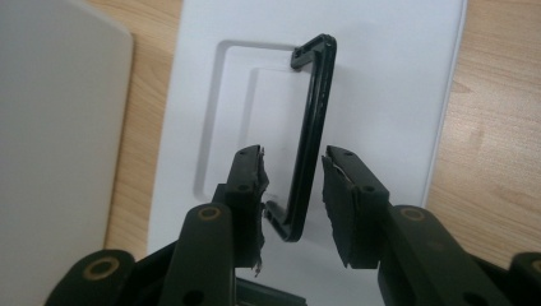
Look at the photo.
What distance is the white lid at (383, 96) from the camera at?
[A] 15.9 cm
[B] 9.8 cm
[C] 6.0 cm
A
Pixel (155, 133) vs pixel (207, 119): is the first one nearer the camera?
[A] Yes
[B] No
B
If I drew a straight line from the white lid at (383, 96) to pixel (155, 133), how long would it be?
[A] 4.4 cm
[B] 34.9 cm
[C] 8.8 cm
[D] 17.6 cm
D
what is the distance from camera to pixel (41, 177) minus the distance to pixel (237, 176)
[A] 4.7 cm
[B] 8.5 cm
B
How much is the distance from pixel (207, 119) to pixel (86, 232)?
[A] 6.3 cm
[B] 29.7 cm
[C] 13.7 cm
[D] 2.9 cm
C
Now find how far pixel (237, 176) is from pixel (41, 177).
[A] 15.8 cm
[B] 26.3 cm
A
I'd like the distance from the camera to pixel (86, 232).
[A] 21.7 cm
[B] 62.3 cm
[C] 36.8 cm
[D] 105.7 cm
A
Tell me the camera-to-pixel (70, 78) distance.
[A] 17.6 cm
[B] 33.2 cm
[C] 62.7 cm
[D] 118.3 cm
A
